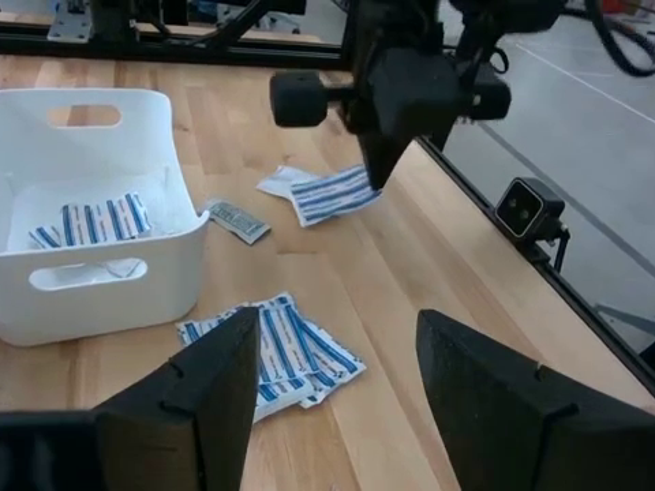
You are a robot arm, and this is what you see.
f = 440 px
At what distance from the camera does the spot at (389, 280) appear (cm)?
Maybe 36.3 centimeters.
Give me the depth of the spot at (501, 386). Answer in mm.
71 millimeters.
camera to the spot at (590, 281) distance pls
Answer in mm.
I'd say 1834 millimeters.
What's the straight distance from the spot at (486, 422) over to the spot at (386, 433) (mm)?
Estimated: 202 millimeters.
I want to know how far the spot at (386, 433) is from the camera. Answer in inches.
About 10.3 inches from the camera.
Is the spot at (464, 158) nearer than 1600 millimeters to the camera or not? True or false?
False.
